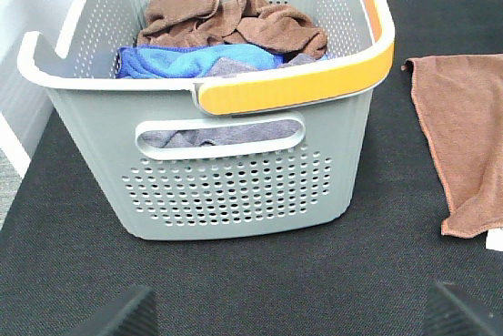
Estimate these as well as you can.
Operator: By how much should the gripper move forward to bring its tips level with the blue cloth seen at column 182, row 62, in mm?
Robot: 410mm
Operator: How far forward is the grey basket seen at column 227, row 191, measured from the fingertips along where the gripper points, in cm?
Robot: 25.0cm
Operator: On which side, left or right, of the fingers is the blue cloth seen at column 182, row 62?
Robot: left
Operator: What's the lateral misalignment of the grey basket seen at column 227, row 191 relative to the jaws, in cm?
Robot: left 4.8cm
